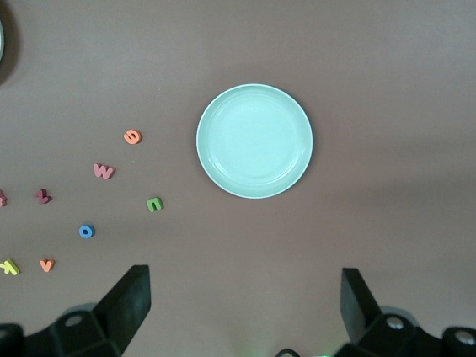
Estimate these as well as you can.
Q: Planning a pinch grasp on the plate @ x=254, y=131: how wide is it? No need to be exact.
A: I'd put it at 197 mm.
